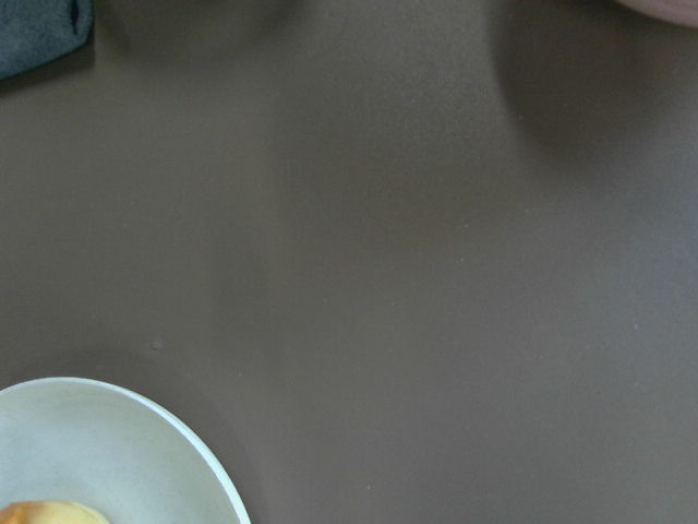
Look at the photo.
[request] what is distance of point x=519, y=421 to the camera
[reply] about 9.1in
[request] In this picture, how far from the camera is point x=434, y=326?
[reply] about 9.6in
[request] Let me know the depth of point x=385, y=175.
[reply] about 10.0in
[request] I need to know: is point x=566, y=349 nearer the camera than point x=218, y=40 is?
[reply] yes
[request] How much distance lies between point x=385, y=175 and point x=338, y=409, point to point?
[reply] about 4.7in
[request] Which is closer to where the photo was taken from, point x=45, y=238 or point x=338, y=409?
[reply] point x=338, y=409
